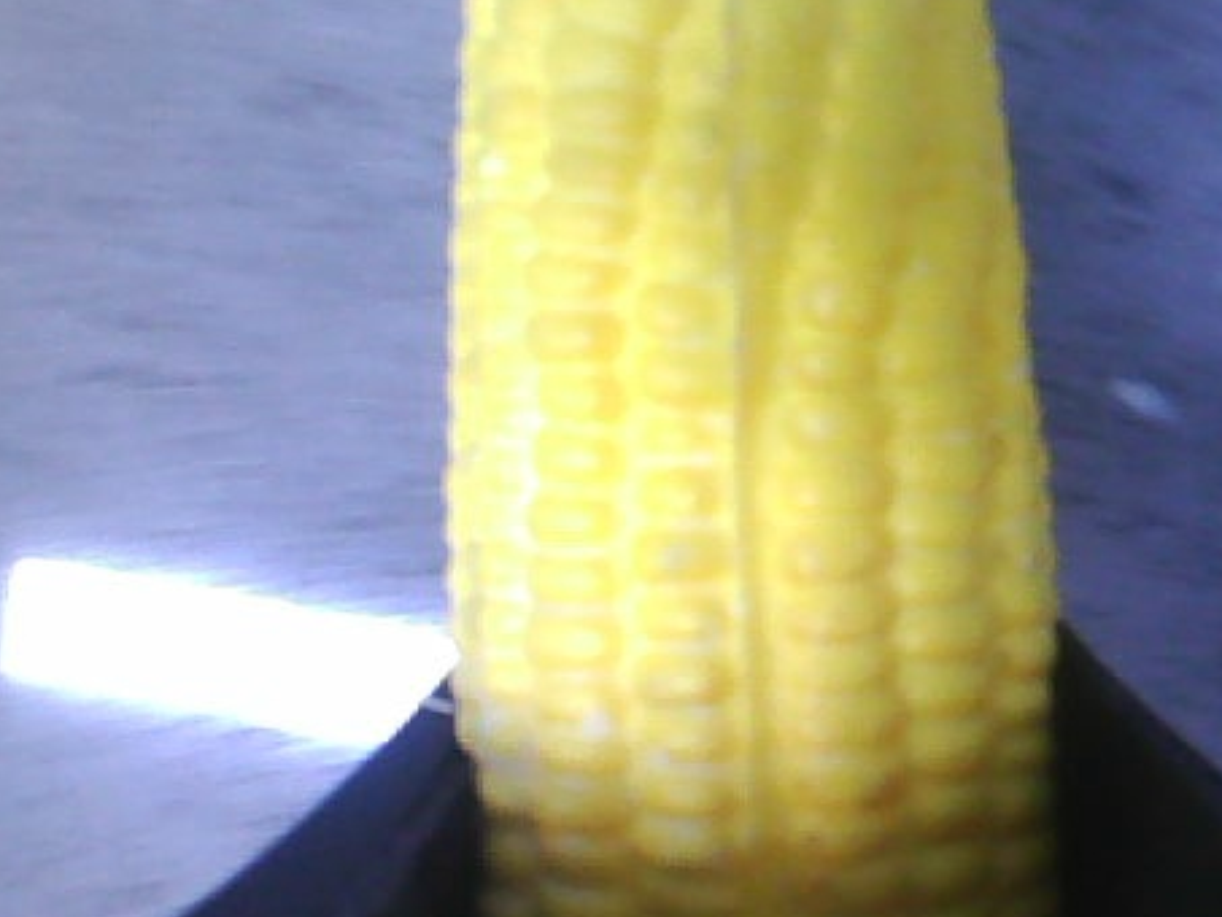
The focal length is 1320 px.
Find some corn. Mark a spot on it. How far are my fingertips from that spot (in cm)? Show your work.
Where the fingertips would meet: pixel (781, 751), depth: about 11.7 cm
Corn: pixel (751, 565), depth: about 8.4 cm
Forward = object depth - fingertip depth = 8.4 - 11.7 = -3.3 cm
Right of the fingertips: about -0.3 cm
Down from the fingertips: about -2.1 cm
Distance = sqrt(forward^2 + right^2 + down^2) = sqrt((-3.3)^2 + (-0.3)^2 + (-2.1)^2) = 3.9 cm
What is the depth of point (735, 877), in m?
0.081
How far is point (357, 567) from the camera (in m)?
0.199
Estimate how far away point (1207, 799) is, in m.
0.077
